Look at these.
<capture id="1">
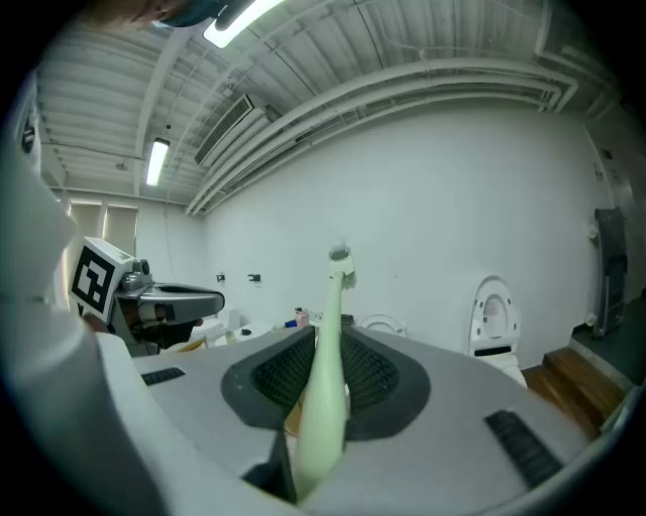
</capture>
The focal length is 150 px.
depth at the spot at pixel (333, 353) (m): 0.10
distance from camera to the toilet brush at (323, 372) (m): 0.08
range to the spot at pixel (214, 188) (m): 2.28
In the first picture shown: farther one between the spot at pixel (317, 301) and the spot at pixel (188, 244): spot at pixel (188, 244)
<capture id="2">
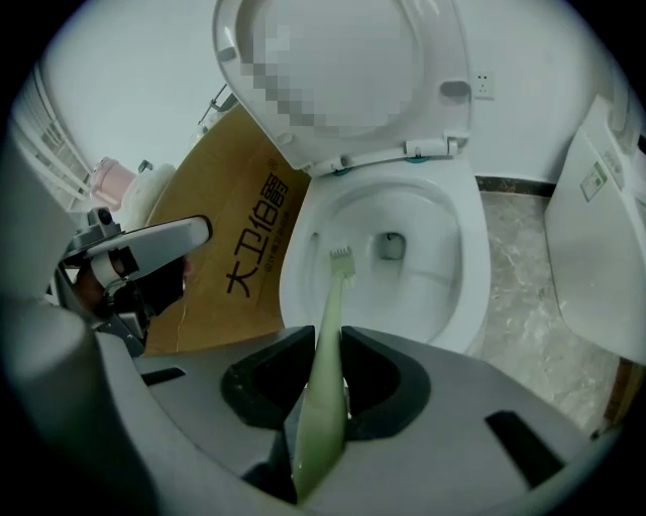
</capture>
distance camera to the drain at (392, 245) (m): 0.49
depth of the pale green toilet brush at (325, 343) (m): 0.10
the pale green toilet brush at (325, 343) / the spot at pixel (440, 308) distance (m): 0.23
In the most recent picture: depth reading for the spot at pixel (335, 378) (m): 0.08
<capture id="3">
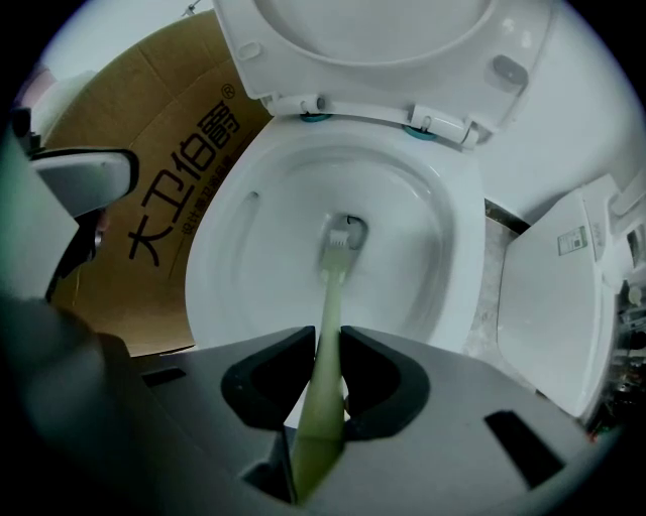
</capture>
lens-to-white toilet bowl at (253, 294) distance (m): 0.25
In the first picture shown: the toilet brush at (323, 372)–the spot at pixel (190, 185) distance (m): 3.83
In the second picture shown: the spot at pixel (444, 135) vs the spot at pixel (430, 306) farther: spot at pixel (430, 306)
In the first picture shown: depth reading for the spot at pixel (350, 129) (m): 1.41
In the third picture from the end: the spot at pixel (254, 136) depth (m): 1.38
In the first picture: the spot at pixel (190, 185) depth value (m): 2.33
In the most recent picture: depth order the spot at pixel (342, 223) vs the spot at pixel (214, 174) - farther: spot at pixel (342, 223)
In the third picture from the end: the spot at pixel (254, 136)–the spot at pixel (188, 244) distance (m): 3.17
